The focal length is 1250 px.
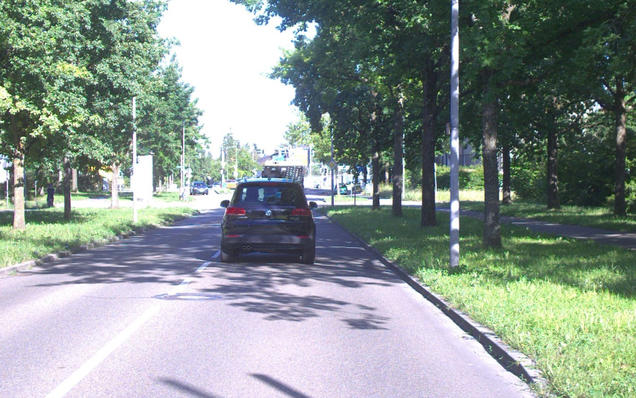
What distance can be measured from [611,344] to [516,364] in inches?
39.6

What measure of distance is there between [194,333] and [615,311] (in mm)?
4569

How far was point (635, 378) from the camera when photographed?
944 centimetres

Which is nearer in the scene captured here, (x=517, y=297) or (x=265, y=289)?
(x=517, y=297)

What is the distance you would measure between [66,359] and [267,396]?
2625 millimetres

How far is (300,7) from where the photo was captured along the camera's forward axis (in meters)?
27.5

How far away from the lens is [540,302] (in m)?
14.8

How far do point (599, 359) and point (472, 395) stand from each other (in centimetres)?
134

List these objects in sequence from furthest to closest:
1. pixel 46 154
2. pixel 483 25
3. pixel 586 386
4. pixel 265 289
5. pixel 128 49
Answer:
1. pixel 46 154
2. pixel 128 49
3. pixel 483 25
4. pixel 265 289
5. pixel 586 386

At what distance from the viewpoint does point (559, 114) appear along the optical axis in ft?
187

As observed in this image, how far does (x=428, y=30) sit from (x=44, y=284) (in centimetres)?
1002

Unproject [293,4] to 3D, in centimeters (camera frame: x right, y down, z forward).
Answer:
(-53, -423, 2743)

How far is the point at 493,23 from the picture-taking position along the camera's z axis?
2207cm

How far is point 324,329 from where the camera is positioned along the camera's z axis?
13.7 m

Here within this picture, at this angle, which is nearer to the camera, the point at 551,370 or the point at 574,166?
the point at 551,370

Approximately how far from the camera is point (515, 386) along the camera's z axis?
10028 millimetres

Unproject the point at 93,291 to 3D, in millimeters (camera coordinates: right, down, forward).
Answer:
(-3393, 1385, 18945)

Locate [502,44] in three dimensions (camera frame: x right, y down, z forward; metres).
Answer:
(3.28, -2.72, 22.22)

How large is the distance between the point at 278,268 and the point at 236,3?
20.5 feet

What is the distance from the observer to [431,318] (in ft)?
50.0

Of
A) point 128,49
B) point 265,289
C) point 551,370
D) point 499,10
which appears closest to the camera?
point 551,370

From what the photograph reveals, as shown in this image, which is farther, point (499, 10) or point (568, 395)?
point (499, 10)

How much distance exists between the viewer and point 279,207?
2324cm
